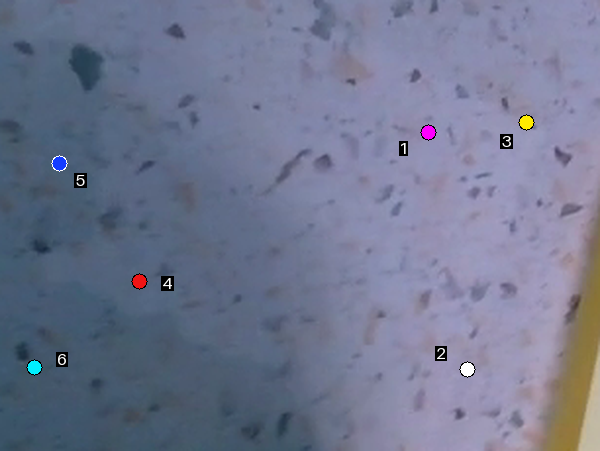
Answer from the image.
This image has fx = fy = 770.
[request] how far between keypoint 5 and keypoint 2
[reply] 5.8 centimetres.
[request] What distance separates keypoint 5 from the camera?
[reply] 7.9 centimetres.
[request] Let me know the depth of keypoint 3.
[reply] 10.1 centimetres.
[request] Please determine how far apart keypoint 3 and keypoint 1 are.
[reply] 1.5 centimetres.
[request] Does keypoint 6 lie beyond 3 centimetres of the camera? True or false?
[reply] True.
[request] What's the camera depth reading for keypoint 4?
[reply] 8.3 centimetres.
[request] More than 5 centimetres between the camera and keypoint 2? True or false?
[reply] True.
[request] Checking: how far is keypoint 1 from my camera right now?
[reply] 9.6 centimetres.
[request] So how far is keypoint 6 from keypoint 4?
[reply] 1.4 centimetres.
